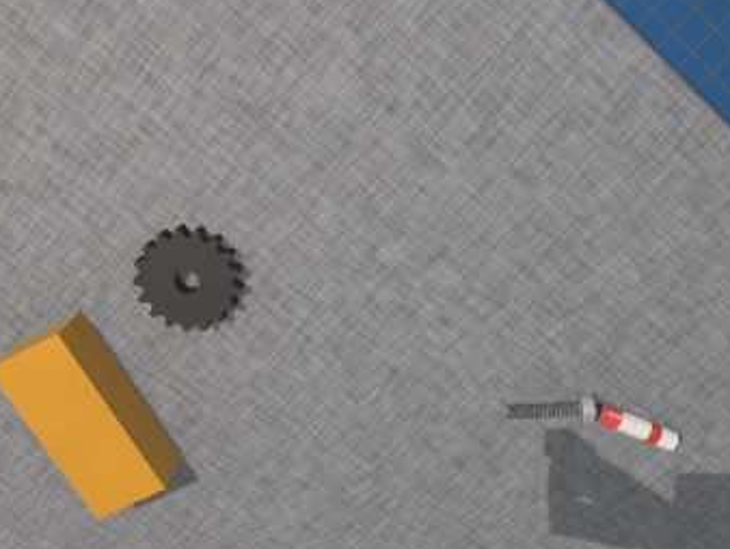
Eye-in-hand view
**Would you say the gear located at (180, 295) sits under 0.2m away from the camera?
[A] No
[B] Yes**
[A]

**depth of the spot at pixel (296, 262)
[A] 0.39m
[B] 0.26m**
[A]

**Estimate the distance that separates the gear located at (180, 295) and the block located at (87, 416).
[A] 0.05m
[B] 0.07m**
[B]

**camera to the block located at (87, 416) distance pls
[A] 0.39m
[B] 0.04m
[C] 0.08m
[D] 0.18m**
[A]

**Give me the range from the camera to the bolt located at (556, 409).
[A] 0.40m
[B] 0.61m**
[A]

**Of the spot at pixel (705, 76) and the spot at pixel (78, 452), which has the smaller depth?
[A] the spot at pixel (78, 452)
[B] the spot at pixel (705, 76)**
[A]

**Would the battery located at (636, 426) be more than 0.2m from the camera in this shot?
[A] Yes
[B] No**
[A]

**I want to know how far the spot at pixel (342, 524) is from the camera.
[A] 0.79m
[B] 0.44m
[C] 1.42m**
[B]

